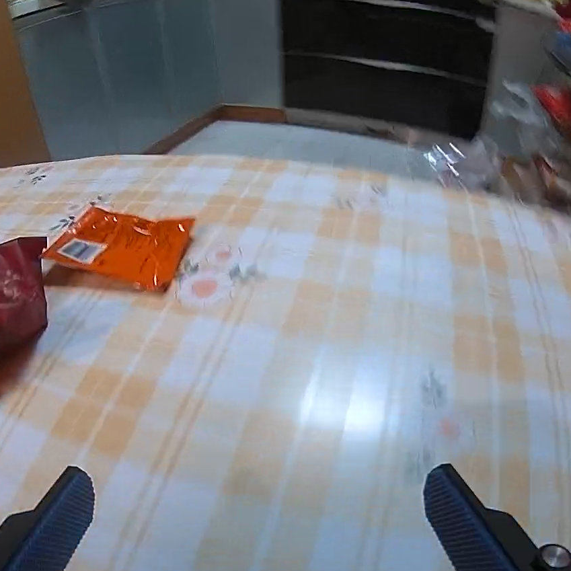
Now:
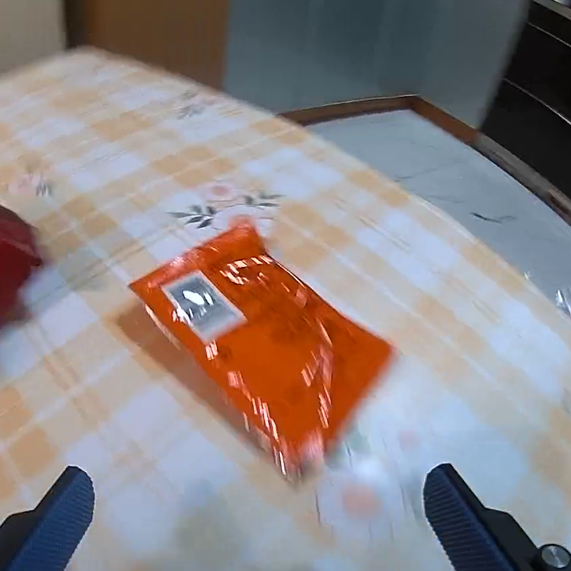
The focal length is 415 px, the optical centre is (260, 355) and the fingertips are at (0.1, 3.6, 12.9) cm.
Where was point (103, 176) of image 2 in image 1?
[0, 233]
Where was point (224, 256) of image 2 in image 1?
[85, 226]
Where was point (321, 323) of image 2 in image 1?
[148, 229]
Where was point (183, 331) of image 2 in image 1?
[78, 263]
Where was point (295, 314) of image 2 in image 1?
[133, 230]
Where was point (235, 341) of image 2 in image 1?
[105, 255]
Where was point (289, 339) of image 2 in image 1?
[134, 243]
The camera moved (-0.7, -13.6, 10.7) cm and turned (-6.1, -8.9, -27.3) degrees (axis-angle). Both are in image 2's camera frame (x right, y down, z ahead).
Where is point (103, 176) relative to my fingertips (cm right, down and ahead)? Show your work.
In image 1: (0, 233)
Lens distortion: too large to triangulate
Depth ≈ 26.5 cm
Right of the camera ≈ -11.4 cm
Down from the camera ≈ -13.0 cm
From the fingertips = (right, down, depth) - fingertips = (-11.4, -13.0, 26.5) - (0.1, 3.6, 12.9) = (-11.5, -16.6, 13.6) cm
Between the fingers? no
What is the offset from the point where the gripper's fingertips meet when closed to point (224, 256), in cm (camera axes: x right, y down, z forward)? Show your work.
In image 1: (85, 226)
Lens distortion: too large to triangulate
Depth ≈ 20.8 cm
Right of the camera = (x - centre x) * depth / focal length = (224 - 260) * 20.8 / 415 = -1.8 cm
Down from the camera = (y - centre y) * depth / focal length = (256 - 355) * 20.8 / 415 = -5.0 cm
From the fingertips = (right, down, depth) - fingertips = (-1.8, -5.0, 20.8) - (0.1, 3.6, 12.9) = (-1.9, -8.6, 7.9) cm
Between the fingers? no
